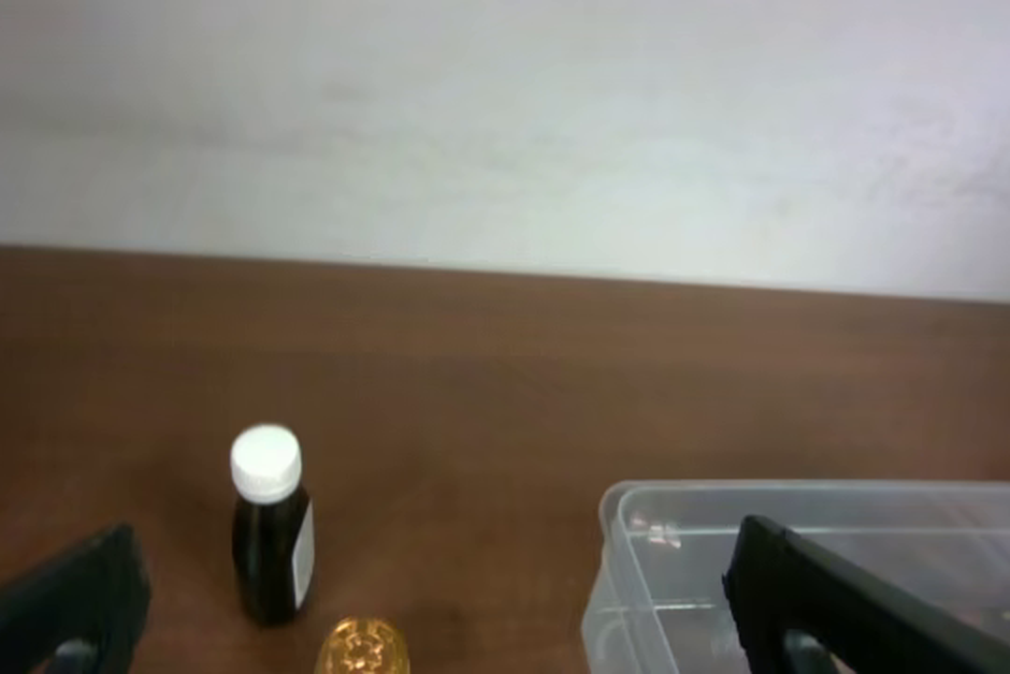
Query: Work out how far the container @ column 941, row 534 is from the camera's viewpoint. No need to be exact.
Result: 33 centimetres
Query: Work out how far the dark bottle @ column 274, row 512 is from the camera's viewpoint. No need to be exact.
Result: 27 centimetres
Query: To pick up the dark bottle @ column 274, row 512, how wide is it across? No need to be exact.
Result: 4 centimetres
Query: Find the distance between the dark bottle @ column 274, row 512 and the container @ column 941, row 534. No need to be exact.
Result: 36 centimetres
